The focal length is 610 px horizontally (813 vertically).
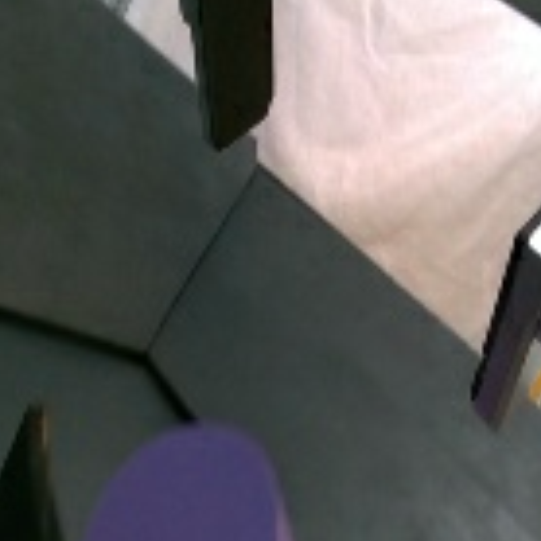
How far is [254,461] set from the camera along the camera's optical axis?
14.8 cm

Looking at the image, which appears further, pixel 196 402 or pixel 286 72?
pixel 286 72

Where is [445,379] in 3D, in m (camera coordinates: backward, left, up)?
(-0.445, -0.131, -0.061)

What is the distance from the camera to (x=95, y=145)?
1.533 feet

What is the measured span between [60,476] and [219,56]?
212 millimetres

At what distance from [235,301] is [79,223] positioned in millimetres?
130

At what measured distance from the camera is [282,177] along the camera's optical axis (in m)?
0.69

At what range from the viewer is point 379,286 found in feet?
1.68

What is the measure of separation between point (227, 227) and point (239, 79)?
418mm

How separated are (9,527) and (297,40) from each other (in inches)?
25.00

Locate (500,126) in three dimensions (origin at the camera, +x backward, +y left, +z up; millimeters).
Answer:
(-571, -216, 101)

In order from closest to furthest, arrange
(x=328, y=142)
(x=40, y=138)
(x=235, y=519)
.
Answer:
1. (x=235, y=519)
2. (x=40, y=138)
3. (x=328, y=142)

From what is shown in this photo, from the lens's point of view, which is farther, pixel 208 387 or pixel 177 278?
pixel 177 278

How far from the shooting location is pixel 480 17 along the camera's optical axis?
615 millimetres

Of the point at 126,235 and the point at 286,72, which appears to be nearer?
the point at 126,235

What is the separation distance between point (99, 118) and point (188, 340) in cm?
14.1

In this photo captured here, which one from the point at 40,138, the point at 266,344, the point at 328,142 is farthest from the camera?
the point at 328,142

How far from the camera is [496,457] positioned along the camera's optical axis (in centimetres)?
40.0

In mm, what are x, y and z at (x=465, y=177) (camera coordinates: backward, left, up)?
(-579, -186, 67)

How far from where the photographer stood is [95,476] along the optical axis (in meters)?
0.32

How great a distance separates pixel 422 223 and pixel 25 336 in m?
0.36

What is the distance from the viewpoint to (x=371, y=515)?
37.6 centimetres

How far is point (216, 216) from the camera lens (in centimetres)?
56.7
